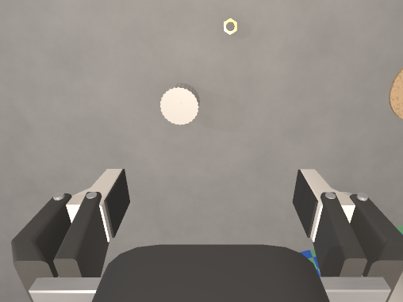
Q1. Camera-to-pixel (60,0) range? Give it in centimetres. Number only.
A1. 33.5

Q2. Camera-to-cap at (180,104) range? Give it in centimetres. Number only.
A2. 35.1

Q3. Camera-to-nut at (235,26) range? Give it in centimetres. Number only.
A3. 32.8

